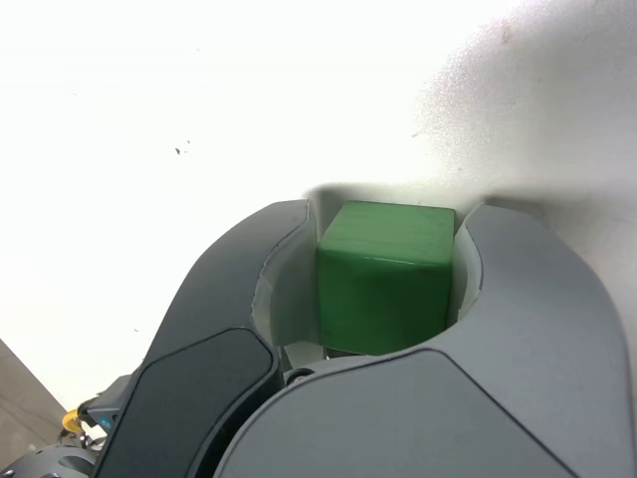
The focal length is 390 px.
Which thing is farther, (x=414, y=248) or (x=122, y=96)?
(x=122, y=96)

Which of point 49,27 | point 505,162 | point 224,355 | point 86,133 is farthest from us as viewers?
point 86,133

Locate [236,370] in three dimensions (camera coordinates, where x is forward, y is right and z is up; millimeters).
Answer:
(67, -14, -23)

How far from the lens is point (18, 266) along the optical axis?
25.0 centimetres

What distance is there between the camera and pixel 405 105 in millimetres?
128

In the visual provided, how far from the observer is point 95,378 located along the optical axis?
28.7 centimetres

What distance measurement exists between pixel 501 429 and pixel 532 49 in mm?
105

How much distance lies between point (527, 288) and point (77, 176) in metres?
0.205

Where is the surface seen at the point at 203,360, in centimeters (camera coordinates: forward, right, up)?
(6.9, -2.0, -2.2)

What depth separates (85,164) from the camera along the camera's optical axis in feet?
0.617

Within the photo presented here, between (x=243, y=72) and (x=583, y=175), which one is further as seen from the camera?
(x=243, y=72)

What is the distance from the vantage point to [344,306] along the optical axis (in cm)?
12.4

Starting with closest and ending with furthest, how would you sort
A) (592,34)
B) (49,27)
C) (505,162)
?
(592,34)
(505,162)
(49,27)

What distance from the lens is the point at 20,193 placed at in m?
0.214

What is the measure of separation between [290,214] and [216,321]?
0.042 m

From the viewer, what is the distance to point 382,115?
131 millimetres

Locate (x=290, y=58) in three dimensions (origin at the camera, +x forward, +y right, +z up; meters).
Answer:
(0.133, -0.009, 0.062)

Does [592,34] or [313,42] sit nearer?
[592,34]

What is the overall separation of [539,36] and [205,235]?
5.84 inches

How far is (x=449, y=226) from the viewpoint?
126mm

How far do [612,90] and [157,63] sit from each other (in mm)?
153

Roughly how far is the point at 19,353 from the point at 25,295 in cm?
7.8

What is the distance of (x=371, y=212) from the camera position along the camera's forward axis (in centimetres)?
13.7
